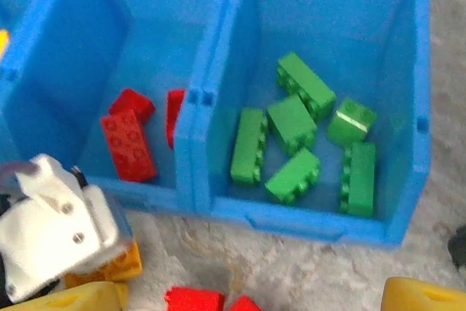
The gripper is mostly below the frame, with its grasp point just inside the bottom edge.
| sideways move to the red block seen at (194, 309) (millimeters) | left 40 |
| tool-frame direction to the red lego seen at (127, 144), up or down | down |
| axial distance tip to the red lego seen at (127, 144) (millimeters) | 248 |
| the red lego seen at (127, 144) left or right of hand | left |
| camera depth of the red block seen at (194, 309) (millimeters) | 284 |
